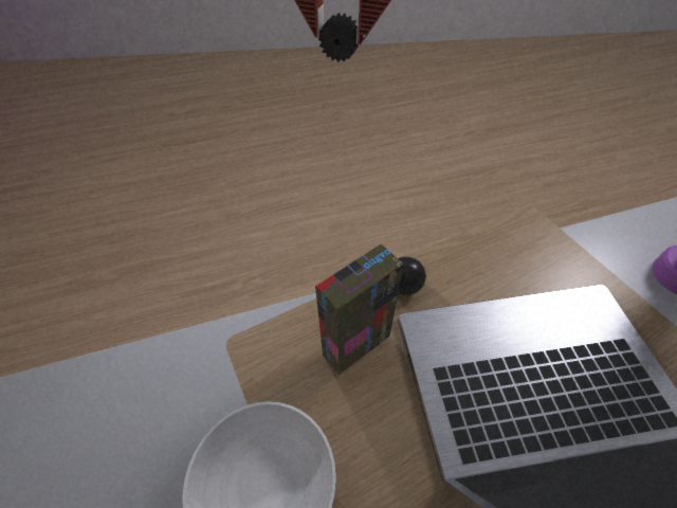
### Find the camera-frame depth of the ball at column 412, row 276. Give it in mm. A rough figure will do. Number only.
541

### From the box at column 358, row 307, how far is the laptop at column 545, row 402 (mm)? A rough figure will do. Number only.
267

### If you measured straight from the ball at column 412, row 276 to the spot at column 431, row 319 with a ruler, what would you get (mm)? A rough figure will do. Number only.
65

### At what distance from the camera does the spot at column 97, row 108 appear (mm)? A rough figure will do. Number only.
2396

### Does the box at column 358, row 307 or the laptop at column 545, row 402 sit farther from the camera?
laptop

